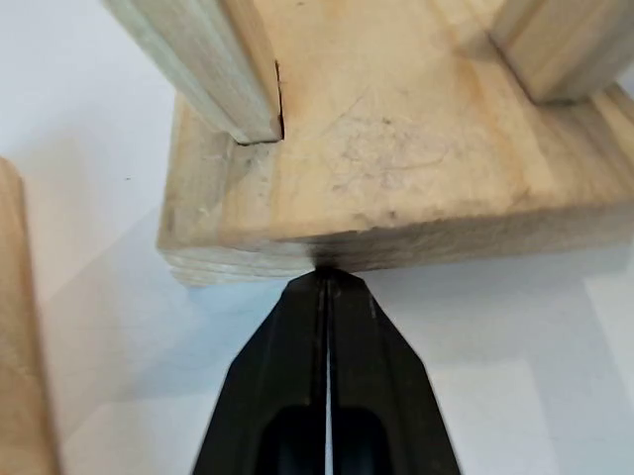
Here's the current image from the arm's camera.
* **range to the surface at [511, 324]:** 9.1 centimeters
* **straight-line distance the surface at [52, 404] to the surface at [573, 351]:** 15.7 centimeters
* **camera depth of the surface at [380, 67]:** 8.5 centimeters
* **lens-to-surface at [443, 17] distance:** 9.2 centimeters
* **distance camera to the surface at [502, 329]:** 9.0 centimeters
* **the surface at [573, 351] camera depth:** 8.9 centimeters
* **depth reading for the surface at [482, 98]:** 7.8 centimeters
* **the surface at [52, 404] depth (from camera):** 9.0 centimeters
